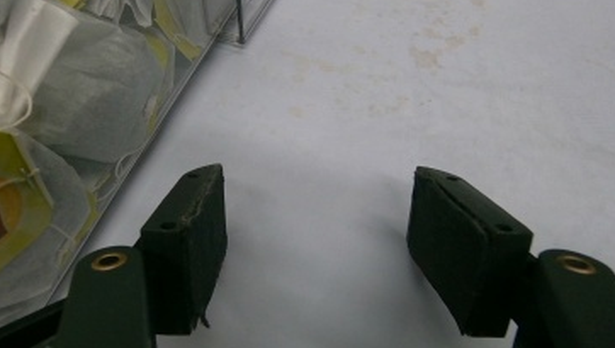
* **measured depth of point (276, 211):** 0.114 meters.
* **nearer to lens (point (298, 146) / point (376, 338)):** Point (376, 338).
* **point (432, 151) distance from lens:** 0.130 meters.
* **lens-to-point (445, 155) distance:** 0.130 meters.
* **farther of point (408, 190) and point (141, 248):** Point (408, 190).
